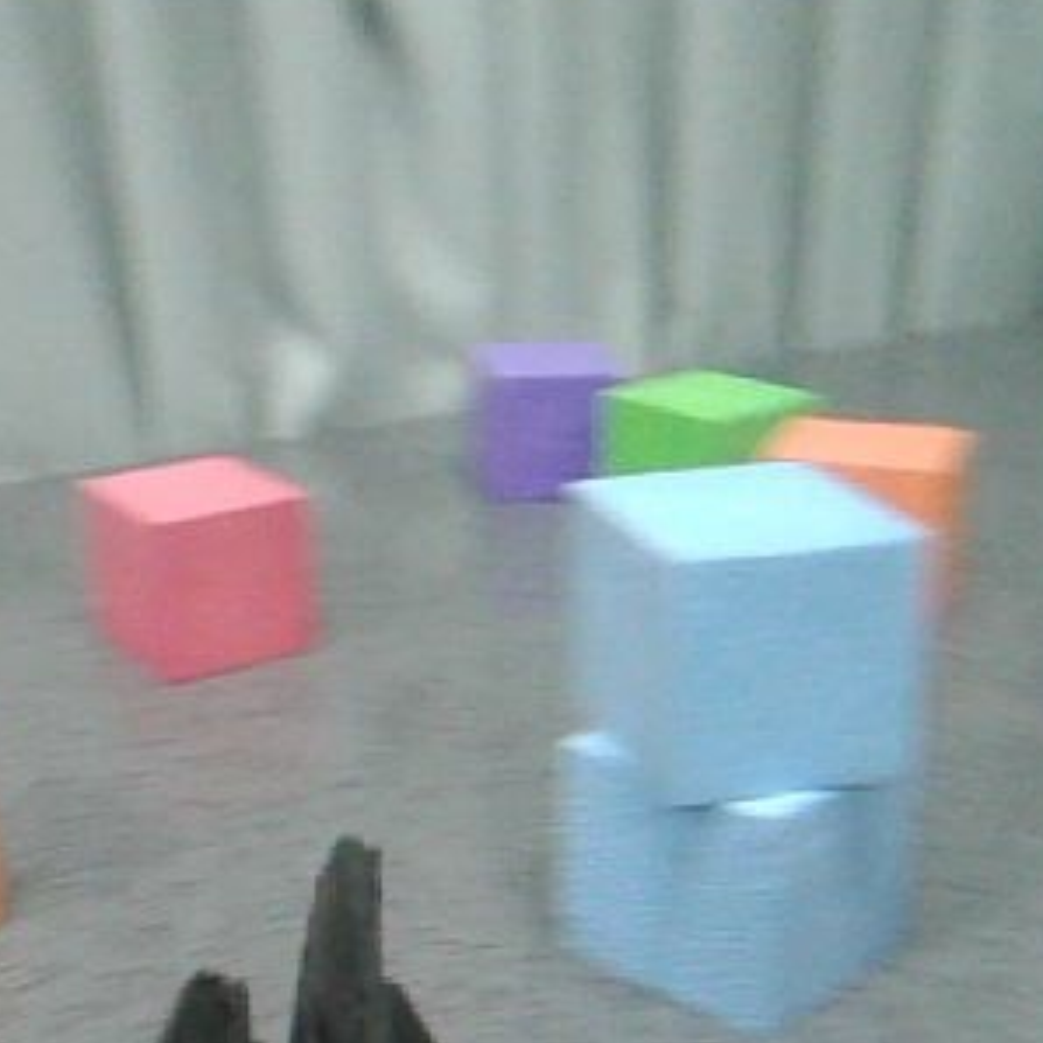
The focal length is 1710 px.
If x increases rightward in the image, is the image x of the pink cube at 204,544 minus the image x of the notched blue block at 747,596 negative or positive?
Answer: negative
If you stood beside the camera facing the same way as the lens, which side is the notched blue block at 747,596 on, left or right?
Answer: right
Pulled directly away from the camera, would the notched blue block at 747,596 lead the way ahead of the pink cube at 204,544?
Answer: no
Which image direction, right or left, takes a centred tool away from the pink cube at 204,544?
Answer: right
